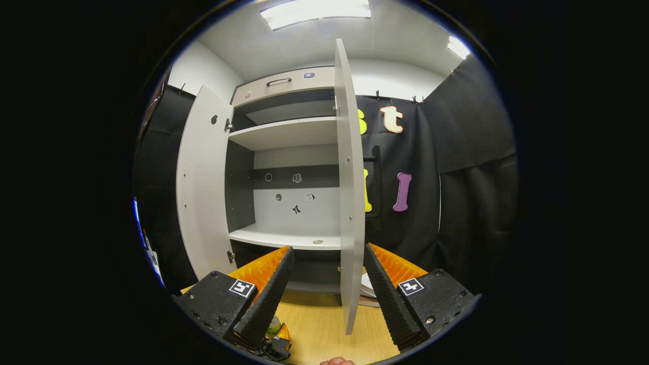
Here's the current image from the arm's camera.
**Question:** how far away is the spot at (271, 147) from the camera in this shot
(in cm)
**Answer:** 69.9

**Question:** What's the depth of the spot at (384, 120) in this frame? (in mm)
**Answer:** 916

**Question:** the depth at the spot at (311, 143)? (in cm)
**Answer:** 65.6

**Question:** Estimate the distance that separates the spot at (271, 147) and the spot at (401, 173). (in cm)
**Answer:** 82.6

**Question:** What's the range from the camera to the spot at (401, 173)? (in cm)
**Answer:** 93.9

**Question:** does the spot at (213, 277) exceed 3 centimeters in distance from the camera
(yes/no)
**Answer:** Yes

